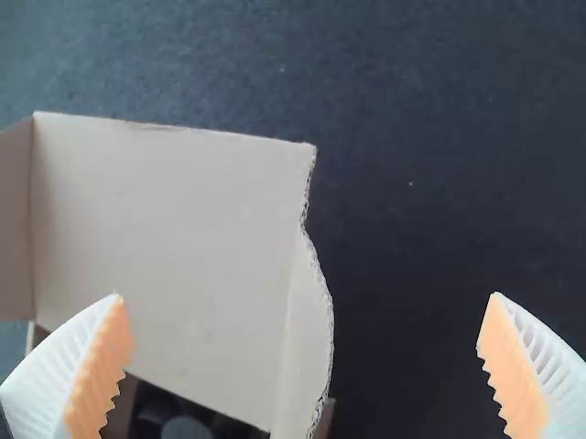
[INFO] camera-nearest of the surface at column 437, row 403 and the surface at column 152, row 339: The surface at column 152, row 339.
[INFO] closer to camera (the surface at column 253, row 270 vs the surface at column 22, row 264): The surface at column 253, row 270.
[INFO] the surface at column 140, row 198 distance from viewpoint: 21 centimeters.
[INFO] the surface at column 422, row 344 depth: 28 centimeters.
[INFO] depth of the surface at column 287, row 123: 33 centimeters.
